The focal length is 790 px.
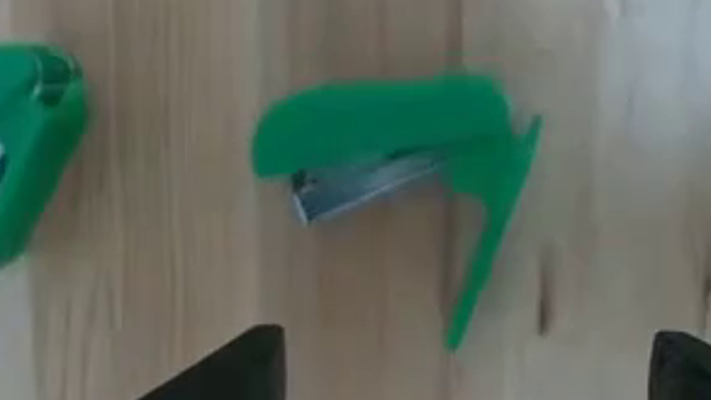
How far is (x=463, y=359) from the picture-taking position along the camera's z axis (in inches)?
5.34

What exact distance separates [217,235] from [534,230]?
0.179 ft

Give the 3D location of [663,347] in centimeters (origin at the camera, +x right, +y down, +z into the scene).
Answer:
(3.9, 1.9, 9.8)

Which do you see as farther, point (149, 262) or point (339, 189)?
point (149, 262)

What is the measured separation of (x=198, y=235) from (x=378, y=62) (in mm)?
44

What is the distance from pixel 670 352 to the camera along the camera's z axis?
95 millimetres

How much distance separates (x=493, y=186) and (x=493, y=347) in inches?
1.26

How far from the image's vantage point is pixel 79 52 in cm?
14.0

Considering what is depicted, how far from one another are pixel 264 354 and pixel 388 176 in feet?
0.120

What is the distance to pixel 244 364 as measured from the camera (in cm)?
9.1

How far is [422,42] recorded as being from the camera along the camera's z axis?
5.10 inches

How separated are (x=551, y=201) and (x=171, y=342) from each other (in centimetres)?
7.2

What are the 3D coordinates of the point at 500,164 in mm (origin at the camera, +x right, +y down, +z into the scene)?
(22, -5, 117)

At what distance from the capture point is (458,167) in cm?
11.7

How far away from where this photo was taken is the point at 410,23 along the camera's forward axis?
0.129 m

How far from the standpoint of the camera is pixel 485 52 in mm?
128

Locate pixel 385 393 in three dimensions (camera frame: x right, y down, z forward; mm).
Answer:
(6, 34, 139)

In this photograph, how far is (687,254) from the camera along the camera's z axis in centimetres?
12.7

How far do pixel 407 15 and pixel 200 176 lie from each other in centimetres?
4.5
